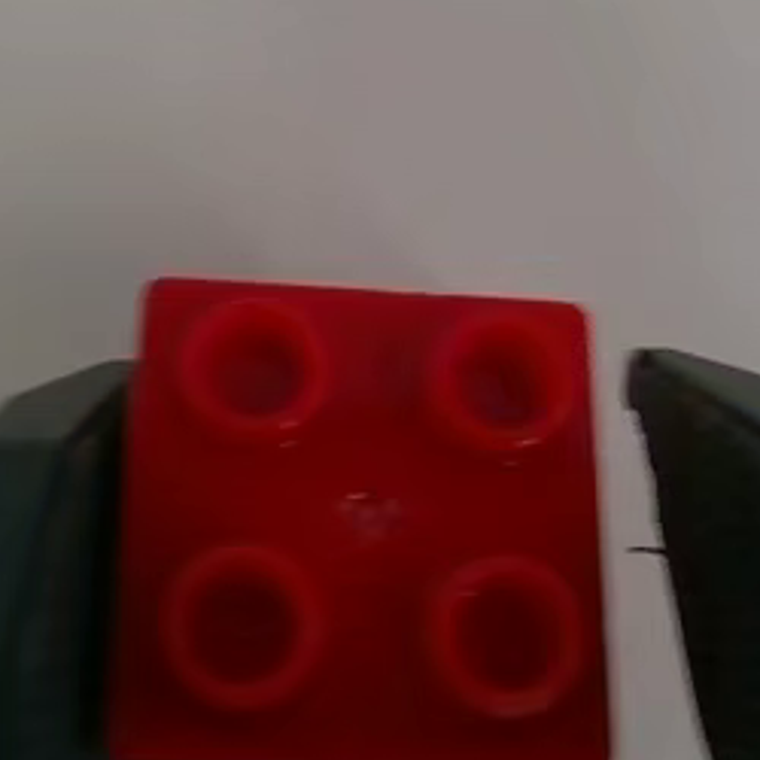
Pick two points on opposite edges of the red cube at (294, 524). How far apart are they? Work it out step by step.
True size ≈ 3.3 cm
Endpoints: (121, 520), (598, 533)
Size in pixels = √((598 − 121)² + (533 − 520)²) = 477 px
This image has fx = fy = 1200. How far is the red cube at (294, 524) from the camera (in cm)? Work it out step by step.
Depth = focal length × true size / size in pixels = 1200 × 3.3 / 477 = 8.3 cm
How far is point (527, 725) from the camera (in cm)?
8.1
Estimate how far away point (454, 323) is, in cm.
8.6
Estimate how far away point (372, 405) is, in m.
0.084
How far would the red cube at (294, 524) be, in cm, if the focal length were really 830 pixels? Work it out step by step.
Depth = focal length × true size / size in pixels = 830 × 3.3 / 477 = 5.7 cm
